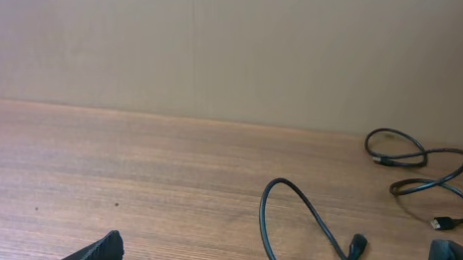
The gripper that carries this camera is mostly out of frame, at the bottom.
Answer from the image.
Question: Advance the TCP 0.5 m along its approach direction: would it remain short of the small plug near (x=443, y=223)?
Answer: no

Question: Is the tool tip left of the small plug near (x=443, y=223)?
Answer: yes

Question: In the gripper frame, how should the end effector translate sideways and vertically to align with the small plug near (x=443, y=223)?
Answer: right by 0.198 m, then down by 0.187 m

